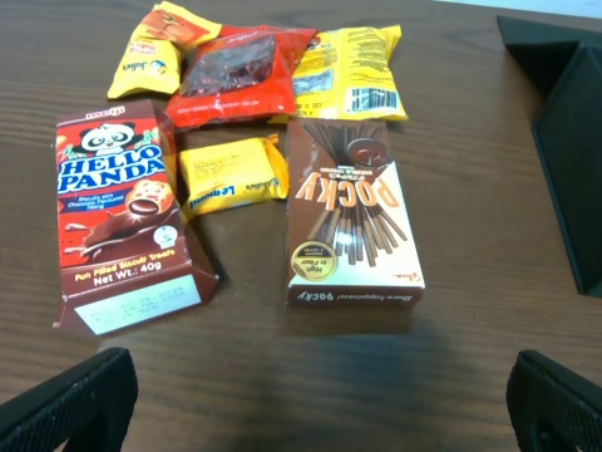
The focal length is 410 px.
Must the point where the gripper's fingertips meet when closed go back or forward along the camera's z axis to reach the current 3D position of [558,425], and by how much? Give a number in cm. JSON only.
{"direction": "back", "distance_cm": 2.2}

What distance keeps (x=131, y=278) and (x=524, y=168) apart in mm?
303

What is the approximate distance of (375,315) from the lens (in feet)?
0.770

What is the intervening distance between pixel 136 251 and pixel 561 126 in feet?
1.033

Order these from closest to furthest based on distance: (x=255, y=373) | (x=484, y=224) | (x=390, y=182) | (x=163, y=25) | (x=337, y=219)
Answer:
(x=255, y=373), (x=337, y=219), (x=390, y=182), (x=484, y=224), (x=163, y=25)

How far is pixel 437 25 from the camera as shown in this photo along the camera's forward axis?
484 millimetres

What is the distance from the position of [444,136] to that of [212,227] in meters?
0.213

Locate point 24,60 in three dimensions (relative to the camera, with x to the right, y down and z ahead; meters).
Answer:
(-0.253, -0.151, 0.381)

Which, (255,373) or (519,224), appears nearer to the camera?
(255,373)

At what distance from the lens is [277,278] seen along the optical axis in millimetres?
248

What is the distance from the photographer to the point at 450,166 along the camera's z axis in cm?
32.2

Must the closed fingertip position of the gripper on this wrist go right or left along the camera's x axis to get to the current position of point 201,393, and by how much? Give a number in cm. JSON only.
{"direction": "left", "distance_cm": 5.3}

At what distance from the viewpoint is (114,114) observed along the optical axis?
0.262 meters

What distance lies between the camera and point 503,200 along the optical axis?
30.1cm

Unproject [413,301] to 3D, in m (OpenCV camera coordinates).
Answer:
(0.064, 0.043, 0.230)

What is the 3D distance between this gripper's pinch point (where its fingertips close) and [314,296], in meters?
0.129

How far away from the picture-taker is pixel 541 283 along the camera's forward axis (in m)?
0.255

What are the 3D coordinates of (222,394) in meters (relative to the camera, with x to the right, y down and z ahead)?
(-0.039, 0.084, 0.204)

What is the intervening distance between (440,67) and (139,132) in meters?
0.318

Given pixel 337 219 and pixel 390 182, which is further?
pixel 390 182

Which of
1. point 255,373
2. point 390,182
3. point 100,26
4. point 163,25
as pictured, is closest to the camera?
point 255,373

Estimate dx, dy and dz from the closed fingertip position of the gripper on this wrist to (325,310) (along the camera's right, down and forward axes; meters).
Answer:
(0.011, 0.015, 0.140)

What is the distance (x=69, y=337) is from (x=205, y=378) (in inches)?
2.99

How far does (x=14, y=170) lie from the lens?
292 millimetres

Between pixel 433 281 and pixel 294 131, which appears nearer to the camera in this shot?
pixel 433 281

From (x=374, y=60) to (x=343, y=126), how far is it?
0.295 ft

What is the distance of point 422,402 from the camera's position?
205 millimetres
